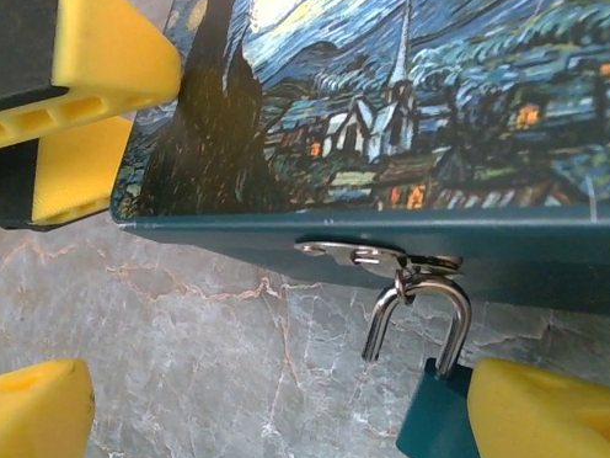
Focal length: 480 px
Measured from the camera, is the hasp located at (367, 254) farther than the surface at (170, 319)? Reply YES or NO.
NO
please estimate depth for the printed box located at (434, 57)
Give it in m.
0.073 m
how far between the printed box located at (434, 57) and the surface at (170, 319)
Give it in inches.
7.7 in
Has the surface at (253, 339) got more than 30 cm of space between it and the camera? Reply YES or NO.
NO
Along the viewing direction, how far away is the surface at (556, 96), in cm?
5.9 cm
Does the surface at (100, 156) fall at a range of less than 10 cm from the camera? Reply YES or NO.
NO
